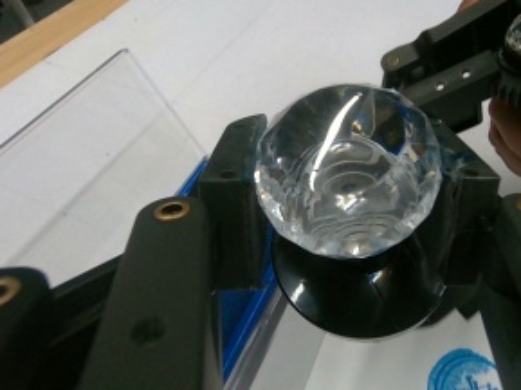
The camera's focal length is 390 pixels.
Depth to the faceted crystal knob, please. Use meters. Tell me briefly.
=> 0.09 m or so.
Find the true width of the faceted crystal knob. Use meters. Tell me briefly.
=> It's about 0.04 m across.
